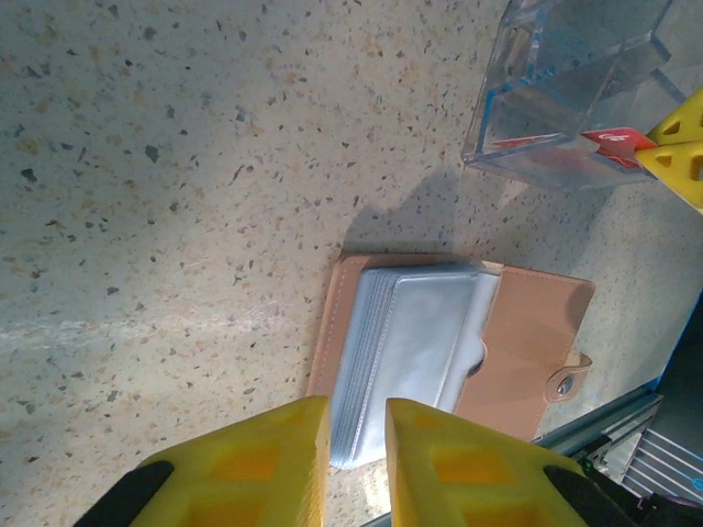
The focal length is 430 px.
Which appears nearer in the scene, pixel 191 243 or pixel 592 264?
pixel 191 243

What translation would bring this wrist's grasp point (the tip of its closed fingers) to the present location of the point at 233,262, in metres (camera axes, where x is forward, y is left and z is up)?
(0.046, 0.040, 0.034)

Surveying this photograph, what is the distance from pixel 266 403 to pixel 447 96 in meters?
0.143

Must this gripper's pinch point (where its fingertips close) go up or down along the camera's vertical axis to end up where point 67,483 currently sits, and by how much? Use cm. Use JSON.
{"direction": "down", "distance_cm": 3.4}

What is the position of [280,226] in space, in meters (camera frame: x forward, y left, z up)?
(0.146, 0.024, 0.012)

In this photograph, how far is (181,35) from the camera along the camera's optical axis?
10.8 cm

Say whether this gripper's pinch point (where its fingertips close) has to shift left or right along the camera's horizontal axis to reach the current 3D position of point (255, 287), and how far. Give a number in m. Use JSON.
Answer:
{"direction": "left", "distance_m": 0.034}

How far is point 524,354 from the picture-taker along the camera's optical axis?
0.766 ft

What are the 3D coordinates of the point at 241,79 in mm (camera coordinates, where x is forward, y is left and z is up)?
(121, 31, 52)

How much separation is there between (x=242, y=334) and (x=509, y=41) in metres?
0.163

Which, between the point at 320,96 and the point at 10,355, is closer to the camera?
the point at 10,355

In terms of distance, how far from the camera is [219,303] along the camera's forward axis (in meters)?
0.141

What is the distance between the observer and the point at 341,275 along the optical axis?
164 millimetres

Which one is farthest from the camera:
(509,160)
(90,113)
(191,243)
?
(509,160)

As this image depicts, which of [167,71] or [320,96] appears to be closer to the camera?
[167,71]

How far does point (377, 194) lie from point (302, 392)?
8.8 cm

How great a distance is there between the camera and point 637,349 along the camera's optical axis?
19.46 inches

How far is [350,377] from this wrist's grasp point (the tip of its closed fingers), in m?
0.088

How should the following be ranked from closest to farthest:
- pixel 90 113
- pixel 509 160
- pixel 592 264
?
pixel 90 113
pixel 509 160
pixel 592 264

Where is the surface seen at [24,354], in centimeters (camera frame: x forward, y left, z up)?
(11.1, 8.6, -2.4)

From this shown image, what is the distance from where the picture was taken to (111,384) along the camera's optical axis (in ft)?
0.422

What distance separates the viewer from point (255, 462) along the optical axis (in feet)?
0.232

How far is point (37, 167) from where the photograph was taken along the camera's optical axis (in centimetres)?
10.0

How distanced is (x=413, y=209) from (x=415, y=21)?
0.231ft

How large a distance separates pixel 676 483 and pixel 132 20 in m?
0.898

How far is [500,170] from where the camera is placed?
20.8 cm
